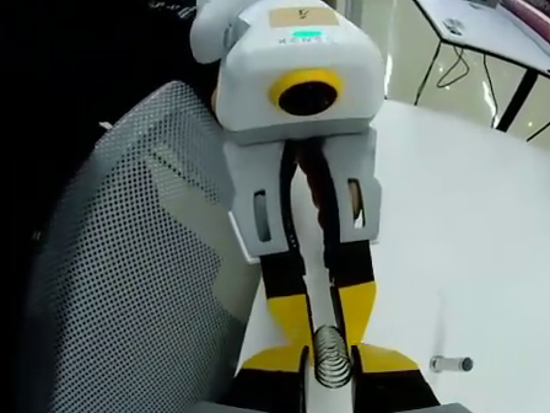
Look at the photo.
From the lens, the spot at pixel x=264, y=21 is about 7.9 centimetres away.
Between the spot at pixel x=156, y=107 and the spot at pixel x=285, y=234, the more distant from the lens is the spot at pixel x=156, y=107.
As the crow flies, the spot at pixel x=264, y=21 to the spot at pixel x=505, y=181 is 37.1 centimetres.
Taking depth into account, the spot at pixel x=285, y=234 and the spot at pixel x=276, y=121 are 5.6 centimetres apart.
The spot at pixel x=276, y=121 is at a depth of 11.0 centimetres.
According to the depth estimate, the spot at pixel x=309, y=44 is 7.5 centimetres from the camera.
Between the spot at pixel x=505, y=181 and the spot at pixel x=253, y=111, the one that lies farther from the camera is the spot at pixel x=505, y=181.
